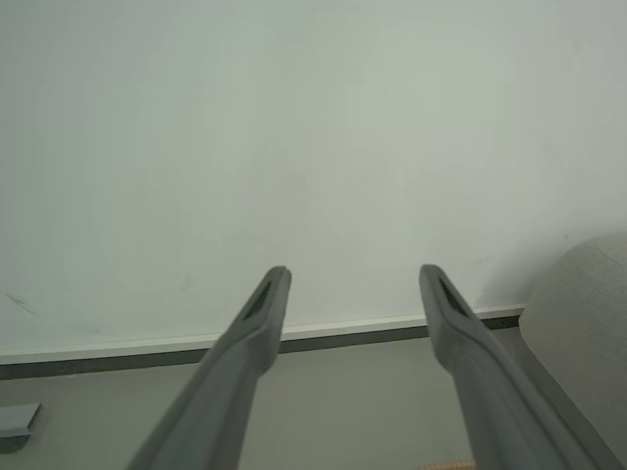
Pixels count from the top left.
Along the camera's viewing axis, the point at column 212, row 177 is 48.1 cm out.
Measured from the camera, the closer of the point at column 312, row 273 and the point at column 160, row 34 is the point at column 160, row 34.
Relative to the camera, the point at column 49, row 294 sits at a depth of 54.3 cm.
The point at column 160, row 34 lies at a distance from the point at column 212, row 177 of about 17.9 cm.
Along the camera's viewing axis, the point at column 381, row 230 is 55.8 cm out.
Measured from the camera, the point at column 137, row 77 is 41.3 cm away.
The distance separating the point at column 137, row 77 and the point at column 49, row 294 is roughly 38.2 cm.
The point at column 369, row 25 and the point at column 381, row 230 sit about 30.4 cm from each other.
